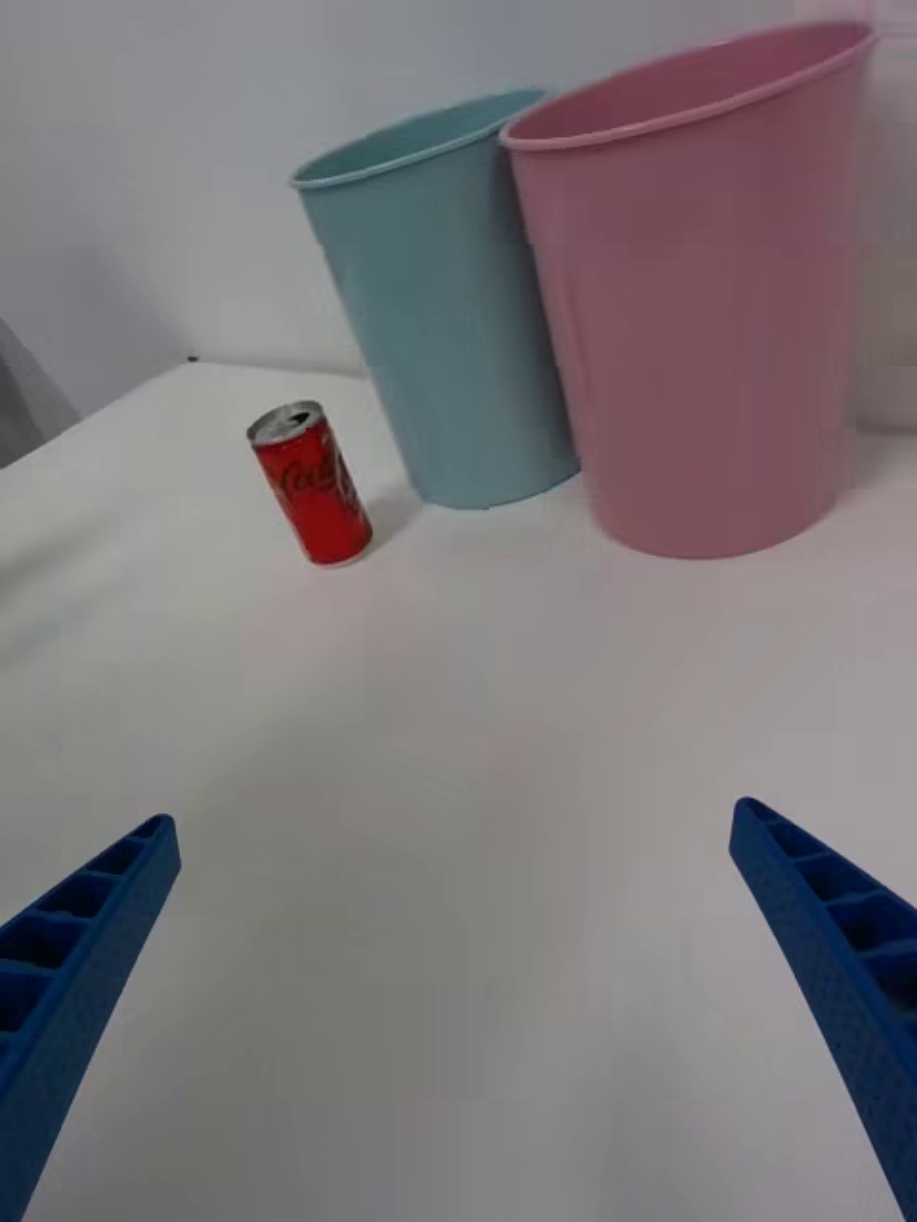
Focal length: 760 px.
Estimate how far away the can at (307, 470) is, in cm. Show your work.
Real size ≈ 11.0 cm
Edges: (277, 409), (352, 558)
Size in pixels = √((352 − 277)² + (558 − 409)²) = 167 px
Distance from the camera = focal length × real size ÷ size in pixels = 760 × 11.0 ÷ 167 = 50.1 cm
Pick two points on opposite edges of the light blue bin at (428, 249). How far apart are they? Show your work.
Real size ≈ 26.4 cm
Edges: (411, 118), (518, 497)
Size in pixels = √((518 − 411)² + (497 − 118)²) = 394 px
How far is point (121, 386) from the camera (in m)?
1.228
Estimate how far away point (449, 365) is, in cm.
46.1
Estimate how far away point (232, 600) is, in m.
0.528
